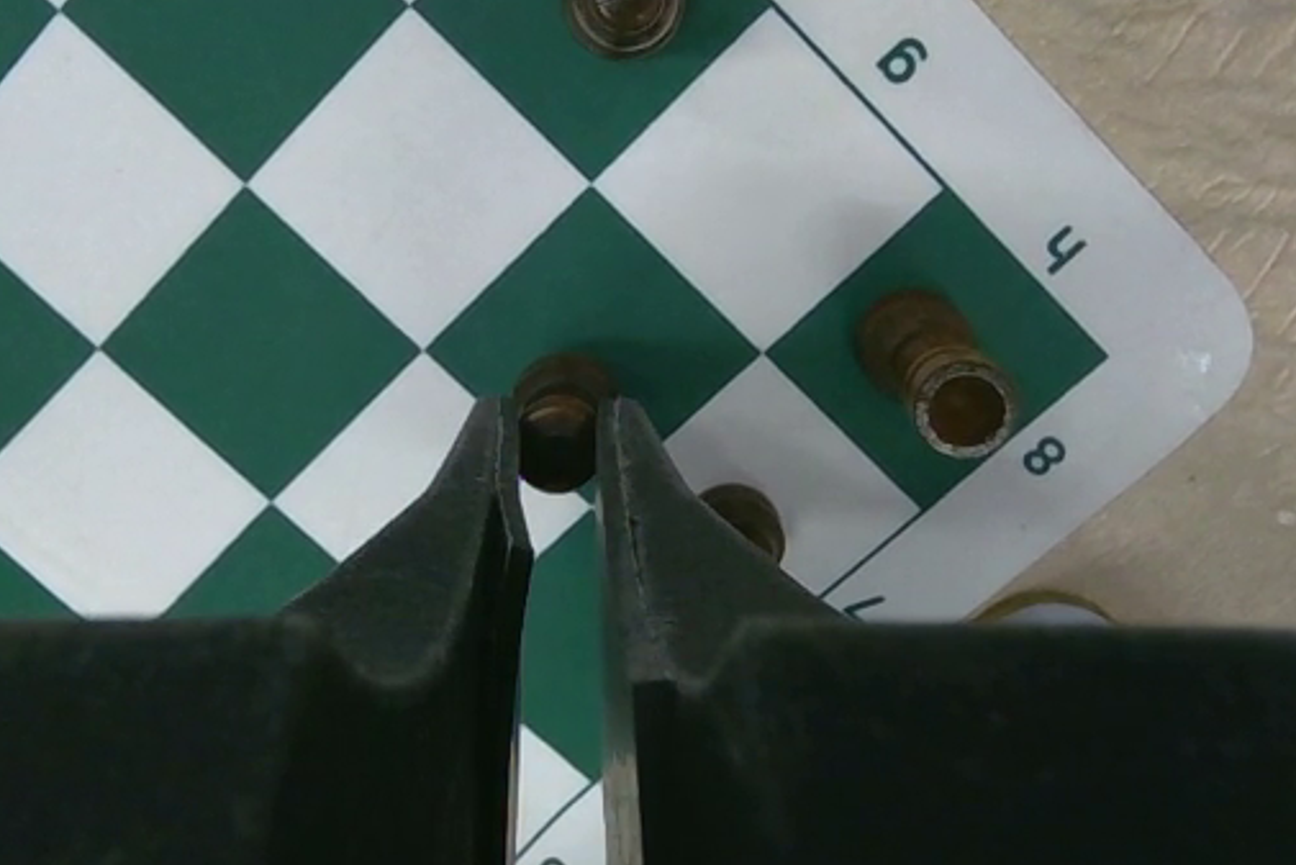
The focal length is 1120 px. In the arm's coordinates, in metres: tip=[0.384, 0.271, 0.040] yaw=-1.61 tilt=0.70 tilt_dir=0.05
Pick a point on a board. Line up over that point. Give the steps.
Board: at (65, 155)
Where the gripper would land: (573, 374)
Error right in the image ~ -0.077 m
Error up in the image ~ 0.034 m
Image right, in the arm's axes = (cos(yaw), sin(yaw)) = (cos(-1.61), sin(-1.61)) = (-0.039, -0.999)
Image up, in the arm's axes = (-sin(yaw), cos(yaw)) = (0.999, -0.039)
Move = error right * image right + error up * image up = -0.077 * (-0.039, -0.999) + 0.034 * (0.999, -0.039) = (0.037, 0.076) m
Goal = tip + move = (0.384, 0.271) + (0.037, 0.076) = (0.421, 0.347) m
Length of the move = sqrt(0.037**2 + 0.076**2) = 0.085 m
Lined up before the move (within 0.02 m)? 0.085 >= 0.02, so no
